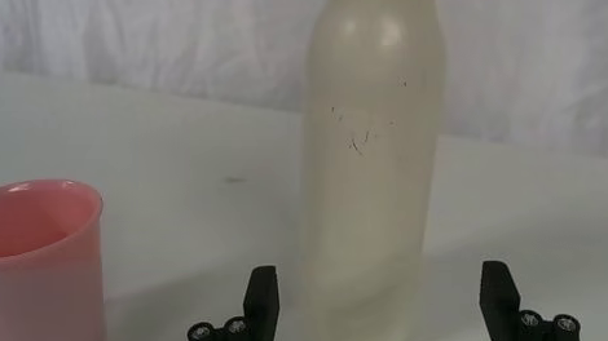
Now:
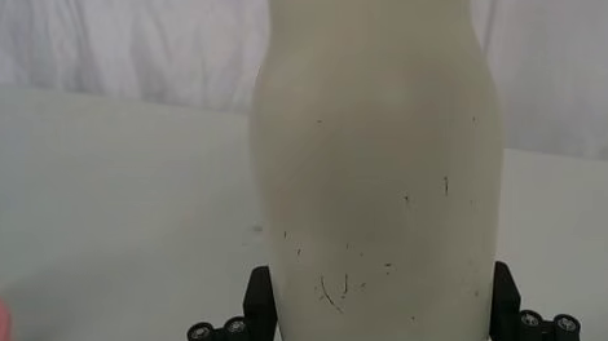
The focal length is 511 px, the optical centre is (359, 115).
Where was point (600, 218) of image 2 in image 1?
[491, 176]
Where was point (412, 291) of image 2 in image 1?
[401, 136]
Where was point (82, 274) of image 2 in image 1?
hidden
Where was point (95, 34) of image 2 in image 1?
[47, 21]
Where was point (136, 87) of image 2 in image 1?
[85, 73]
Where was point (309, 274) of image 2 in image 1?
[348, 126]
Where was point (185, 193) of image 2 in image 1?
[160, 155]
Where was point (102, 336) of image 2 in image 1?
[115, 249]
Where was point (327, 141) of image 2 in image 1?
[371, 47]
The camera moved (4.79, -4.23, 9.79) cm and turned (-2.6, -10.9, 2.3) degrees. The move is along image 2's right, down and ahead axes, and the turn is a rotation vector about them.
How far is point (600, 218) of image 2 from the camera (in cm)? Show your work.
Same point in image 1: (491, 176)
Lens distortion: small
Without the rotation = (491, 176) rotated by (2.6, 10.9, -2.3) degrees = (603, 148)
Shift in y = 148 − 218 = -70 px
Pixels from centre = 148 − 115 = 33 px
Depth = (focal length × move down − pixels from centre × move ahead) ÷ shift = (511 × (-4.23) − 33 × 9.79) ÷ (-70) = (-2161.53 − 323.07) ÷ (-70) = -2484.6 ÷ (-70) = 35.5 cm
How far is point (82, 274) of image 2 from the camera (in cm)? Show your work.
Same point in image 1: hidden, so can't triangulate
Estimated depth ≈ 32.9 cm
